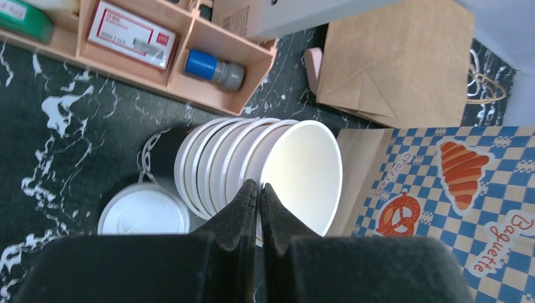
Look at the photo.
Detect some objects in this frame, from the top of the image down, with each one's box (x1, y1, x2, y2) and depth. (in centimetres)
brown paper bag: [317, 0, 474, 128]; 42.8 cm
wooden compartment tray: [0, 0, 276, 116]; 25.7 cm
white box: [88, 1, 175, 69]; 24.6 cm
pink object: [303, 47, 323, 95]; 36.8 cm
beige string: [467, 64, 507, 104]; 60.0 cm
blue checkered bakery box: [352, 127, 535, 303]; 19.8 cm
brown paper bag: [327, 127, 535, 302]; 22.5 cm
white round lid: [97, 183, 190, 235]; 27.8 cm

